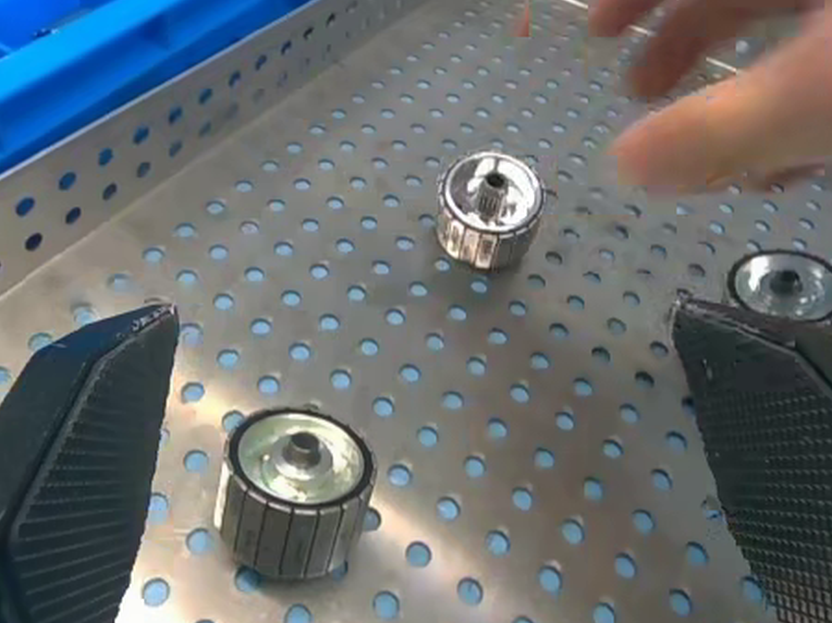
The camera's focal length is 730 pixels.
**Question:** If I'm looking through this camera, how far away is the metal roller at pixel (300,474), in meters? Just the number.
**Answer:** 0.181

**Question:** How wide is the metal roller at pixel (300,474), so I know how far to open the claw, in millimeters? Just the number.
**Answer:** 37

